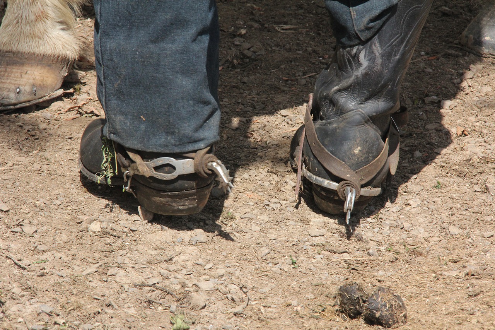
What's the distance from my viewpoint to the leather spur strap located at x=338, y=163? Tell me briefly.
Its depth is about 27.1in.
